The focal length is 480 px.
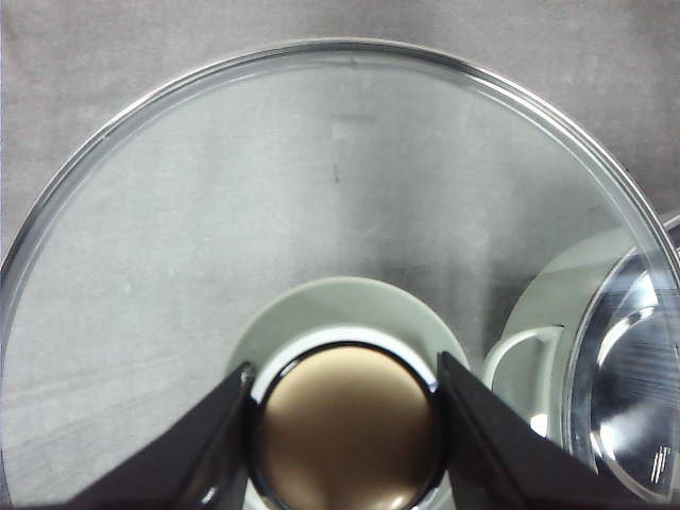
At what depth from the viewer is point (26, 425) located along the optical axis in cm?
37.7

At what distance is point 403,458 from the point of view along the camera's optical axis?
9.3 centimetres

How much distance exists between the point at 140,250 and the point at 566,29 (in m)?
0.41

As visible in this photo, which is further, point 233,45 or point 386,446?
point 233,45

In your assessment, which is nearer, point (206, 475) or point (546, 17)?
point (206, 475)

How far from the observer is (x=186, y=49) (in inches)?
16.83

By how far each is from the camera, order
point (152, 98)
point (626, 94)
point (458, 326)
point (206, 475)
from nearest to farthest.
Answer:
point (206, 475)
point (152, 98)
point (458, 326)
point (626, 94)

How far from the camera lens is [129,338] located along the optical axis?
387 millimetres

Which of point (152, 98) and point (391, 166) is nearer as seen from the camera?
point (152, 98)

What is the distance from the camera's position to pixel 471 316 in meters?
0.38

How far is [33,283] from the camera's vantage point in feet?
1.30

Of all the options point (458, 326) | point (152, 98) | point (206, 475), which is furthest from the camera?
point (458, 326)

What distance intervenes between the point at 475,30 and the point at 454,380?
0.40 m

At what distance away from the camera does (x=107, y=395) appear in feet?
1.25

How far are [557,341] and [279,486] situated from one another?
0.653 ft

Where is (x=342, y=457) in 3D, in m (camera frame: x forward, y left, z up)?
(0.093, 0.002, -0.039)

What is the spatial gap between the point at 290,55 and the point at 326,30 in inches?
11.44

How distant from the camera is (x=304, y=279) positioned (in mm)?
391

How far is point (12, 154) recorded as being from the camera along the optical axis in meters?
0.42

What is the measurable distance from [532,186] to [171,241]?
0.987ft

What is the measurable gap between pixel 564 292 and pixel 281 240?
21.7 centimetres

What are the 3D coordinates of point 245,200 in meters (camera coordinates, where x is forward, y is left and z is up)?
(0.403, 0.090, 0.045)

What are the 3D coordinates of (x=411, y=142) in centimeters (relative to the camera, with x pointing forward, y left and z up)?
(40.7, -4.9, 9.4)
